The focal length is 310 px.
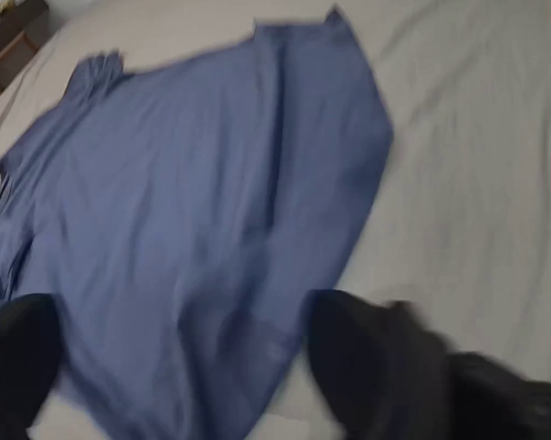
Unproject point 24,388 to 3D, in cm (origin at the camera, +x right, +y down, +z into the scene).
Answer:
(-6.4, 5.3, 6.0)

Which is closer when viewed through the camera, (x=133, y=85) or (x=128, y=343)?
(x=128, y=343)

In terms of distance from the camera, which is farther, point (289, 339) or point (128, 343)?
point (128, 343)

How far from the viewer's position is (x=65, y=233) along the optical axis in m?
0.32

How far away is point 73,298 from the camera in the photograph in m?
0.27

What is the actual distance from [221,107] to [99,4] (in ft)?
4.02

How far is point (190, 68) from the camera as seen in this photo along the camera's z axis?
0.43 metres

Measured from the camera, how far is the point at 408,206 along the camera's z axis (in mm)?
250

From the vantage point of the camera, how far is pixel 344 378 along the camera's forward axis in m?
0.09

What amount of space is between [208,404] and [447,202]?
9.46 inches

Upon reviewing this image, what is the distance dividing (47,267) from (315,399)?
315mm

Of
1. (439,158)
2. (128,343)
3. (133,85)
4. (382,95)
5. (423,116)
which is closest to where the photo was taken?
(128,343)

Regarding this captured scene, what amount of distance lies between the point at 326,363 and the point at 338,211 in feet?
0.57

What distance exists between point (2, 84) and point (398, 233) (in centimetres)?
188.4

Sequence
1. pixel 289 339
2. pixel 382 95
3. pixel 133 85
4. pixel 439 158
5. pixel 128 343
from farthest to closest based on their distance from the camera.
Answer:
pixel 133 85
pixel 382 95
pixel 439 158
pixel 128 343
pixel 289 339

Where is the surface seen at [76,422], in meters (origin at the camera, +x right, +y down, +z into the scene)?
(-0.157, 0.197, 0.206)

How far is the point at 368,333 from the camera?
0.08 m

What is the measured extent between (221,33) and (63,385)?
561 millimetres

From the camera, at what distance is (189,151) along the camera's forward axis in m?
0.34

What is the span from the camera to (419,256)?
23.0 centimetres

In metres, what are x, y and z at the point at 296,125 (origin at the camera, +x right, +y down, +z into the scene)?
(0.025, -0.096, 0.315)

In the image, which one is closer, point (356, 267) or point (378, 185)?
point (356, 267)

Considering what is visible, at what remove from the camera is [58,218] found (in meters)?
0.33
